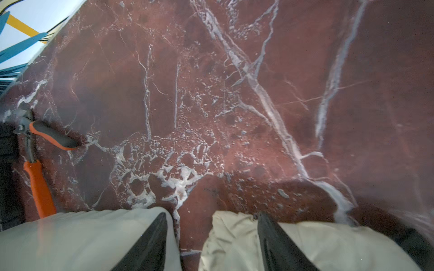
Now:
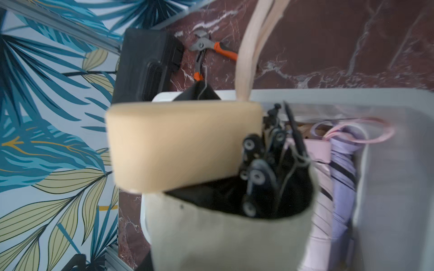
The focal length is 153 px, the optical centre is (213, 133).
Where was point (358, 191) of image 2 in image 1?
out of view
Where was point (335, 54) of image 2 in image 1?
[133, 117]
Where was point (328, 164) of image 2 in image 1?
out of view
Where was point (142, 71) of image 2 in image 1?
out of view
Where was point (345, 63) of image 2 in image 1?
[143, 126]
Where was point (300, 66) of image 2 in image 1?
[112, 136]
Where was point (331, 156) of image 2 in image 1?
out of view
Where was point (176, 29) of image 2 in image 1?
[4, 108]
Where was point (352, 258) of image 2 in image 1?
out of view
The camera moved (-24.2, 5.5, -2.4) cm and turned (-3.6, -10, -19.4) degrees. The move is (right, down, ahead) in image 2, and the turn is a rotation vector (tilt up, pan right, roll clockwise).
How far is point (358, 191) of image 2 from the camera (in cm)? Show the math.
In image 1: out of view, so can't triangulate
Estimated depth ~ 18.6 cm
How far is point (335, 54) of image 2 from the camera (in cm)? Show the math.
In image 1: (133, 117)
Lens distortion: small, but non-square pixels can throw off triangulation
Estimated depth ~ 23.3 cm
